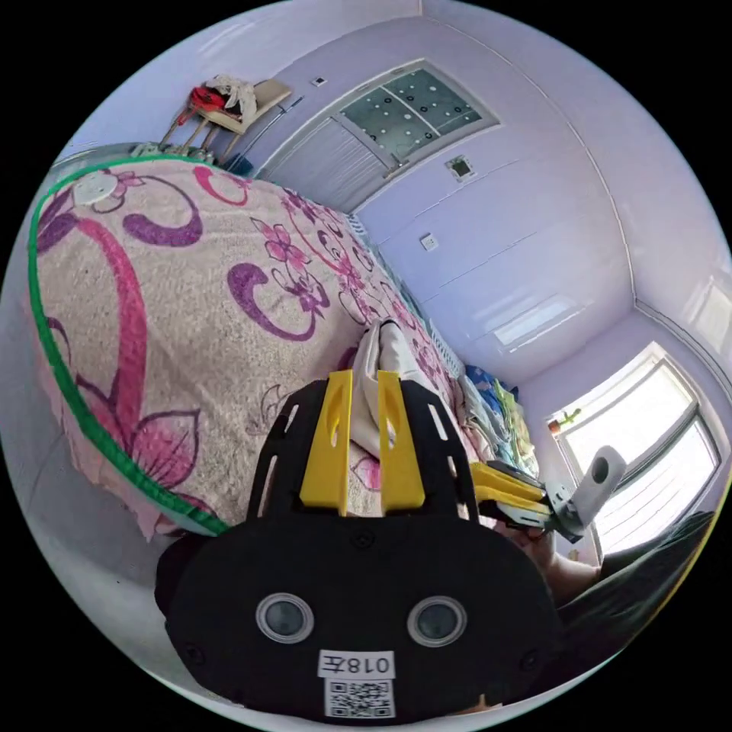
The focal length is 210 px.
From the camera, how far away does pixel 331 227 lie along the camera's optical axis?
2.476 ft

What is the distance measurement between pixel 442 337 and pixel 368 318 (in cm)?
167.5

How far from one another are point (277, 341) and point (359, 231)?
57.02 inches

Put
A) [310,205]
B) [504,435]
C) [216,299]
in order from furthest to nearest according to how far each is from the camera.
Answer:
[504,435]
[310,205]
[216,299]

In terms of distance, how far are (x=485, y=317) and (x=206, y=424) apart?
228.6 cm

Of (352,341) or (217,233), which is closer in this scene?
(217,233)

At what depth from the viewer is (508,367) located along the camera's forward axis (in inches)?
85.27

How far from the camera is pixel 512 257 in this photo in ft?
5.066

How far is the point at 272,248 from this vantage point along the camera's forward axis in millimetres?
341

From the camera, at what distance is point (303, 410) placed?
9.3cm

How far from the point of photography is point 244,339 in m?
0.204

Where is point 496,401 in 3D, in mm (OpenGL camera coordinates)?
(1108, -249, -1640)

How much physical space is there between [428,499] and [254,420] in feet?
0.571

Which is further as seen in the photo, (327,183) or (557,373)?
(557,373)

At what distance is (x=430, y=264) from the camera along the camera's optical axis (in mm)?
1747

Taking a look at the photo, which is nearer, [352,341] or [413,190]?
[352,341]

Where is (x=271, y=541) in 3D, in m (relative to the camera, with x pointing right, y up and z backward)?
(-0.026, -0.045, -0.043)

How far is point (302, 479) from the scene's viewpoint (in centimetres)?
6.6

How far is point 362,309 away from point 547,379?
2.594m

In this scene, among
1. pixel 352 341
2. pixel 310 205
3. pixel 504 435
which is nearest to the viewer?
pixel 352 341

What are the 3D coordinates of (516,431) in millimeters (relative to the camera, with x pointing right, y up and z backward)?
(1168, -467, -1407)

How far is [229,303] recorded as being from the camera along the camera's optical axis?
204 mm

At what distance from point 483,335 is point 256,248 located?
2229 mm
